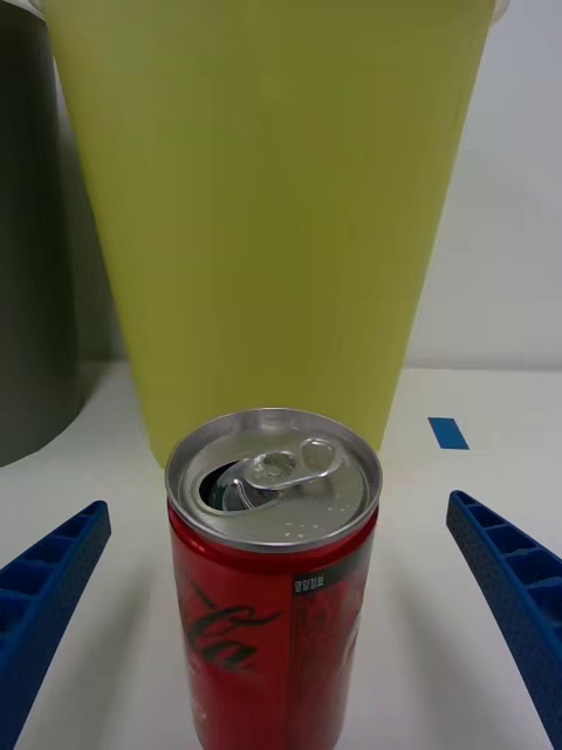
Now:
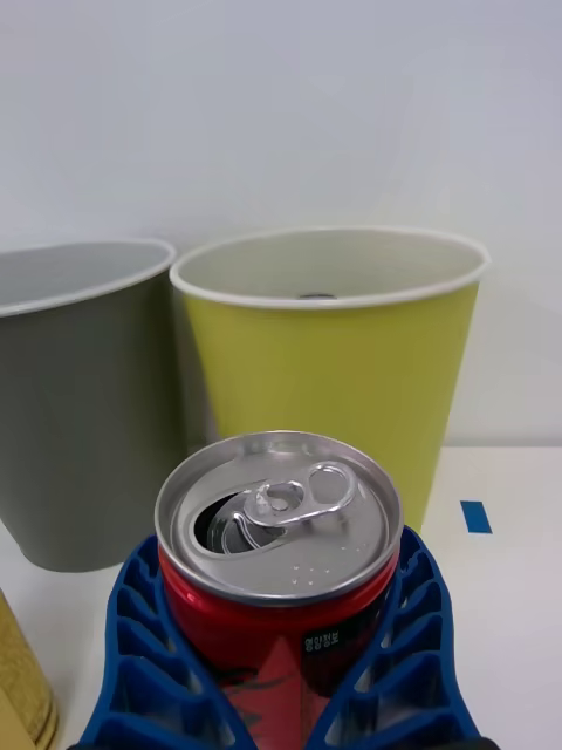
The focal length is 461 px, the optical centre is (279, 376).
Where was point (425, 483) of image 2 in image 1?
[393, 361]
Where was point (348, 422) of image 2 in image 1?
[291, 209]
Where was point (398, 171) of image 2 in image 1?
out of view
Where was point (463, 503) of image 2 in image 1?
[431, 419]
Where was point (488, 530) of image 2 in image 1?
[464, 446]
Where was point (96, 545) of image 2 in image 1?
out of view
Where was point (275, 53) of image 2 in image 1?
out of view
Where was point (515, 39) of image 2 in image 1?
out of view
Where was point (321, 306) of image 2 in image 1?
out of view
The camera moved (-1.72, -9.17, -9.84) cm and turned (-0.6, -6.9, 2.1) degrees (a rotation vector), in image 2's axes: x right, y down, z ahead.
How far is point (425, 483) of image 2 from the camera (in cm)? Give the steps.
In image 1: (393, 361)
Lens distortion: small
Without the rotation = (393, 361) rotated by (0.6, 6.9, -2.1) degrees = (453, 350)
Parallax in y = 350 - 483 = -133 px
Pixels from centre = 350 - 376 = -26 px
Depth = (focal length * move down - pixels from centre * move ahead) / parallax = (461 * (-9.17) - (-26) * (-9.84)) / (-133) = (-4227.37 - 255.84) / (-133) = -4483.21 / (-133) = 33.7 cm
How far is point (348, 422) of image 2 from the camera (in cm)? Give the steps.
In image 1: (291, 209)
Lens distortion: small
Without the rotation = (291, 209) rotated by (0.6, 6.9, -2.1) degrees = (341, 201)
Parallax in y = 201 - 422 = -221 px
Pixels from centre = 201 - 376 = -175 px
Depth = (focal length * move down - pixels from centre * move ahead) / parallax = (461 * (-9.17) - (-175) * (-9.84)) / (-221) = (-4227.37 - 1722) / (-221) = -5949.37 / (-221) = 26.9 cm
